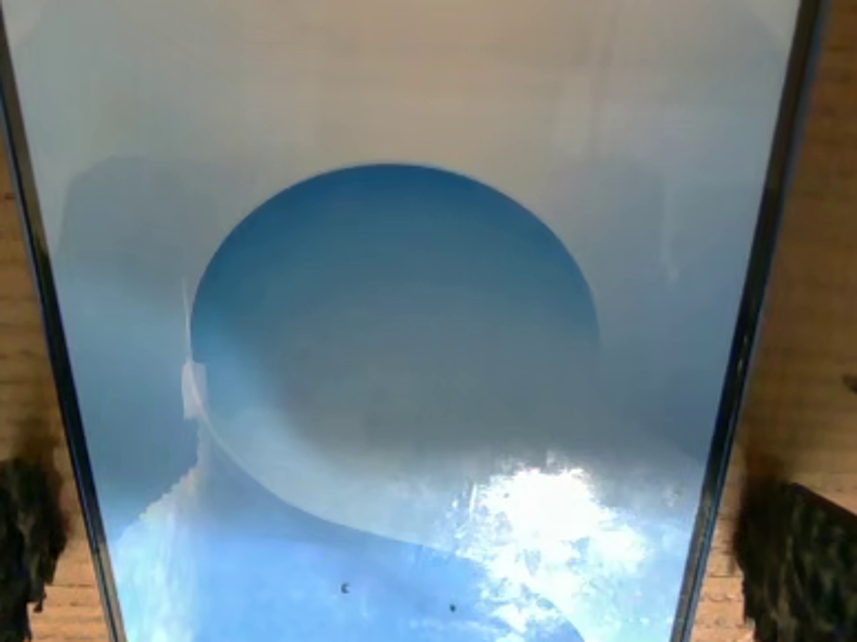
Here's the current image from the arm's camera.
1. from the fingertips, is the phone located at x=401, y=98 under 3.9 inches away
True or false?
True.
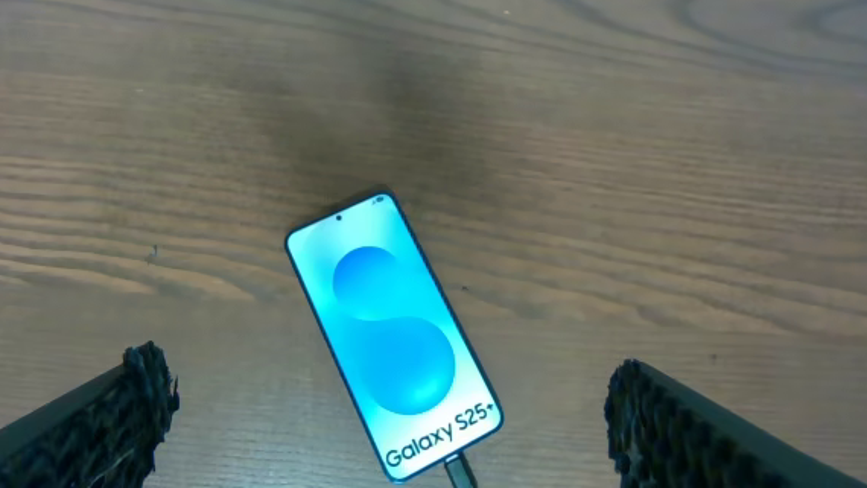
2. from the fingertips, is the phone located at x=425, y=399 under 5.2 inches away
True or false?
False.
